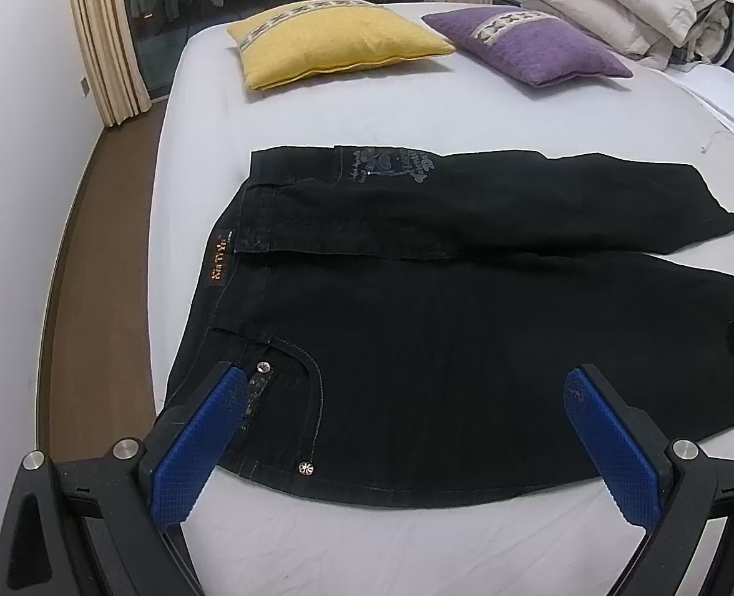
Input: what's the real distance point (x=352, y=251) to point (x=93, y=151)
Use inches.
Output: 86.5 in.
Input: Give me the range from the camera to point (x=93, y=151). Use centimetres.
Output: 170.3 cm.
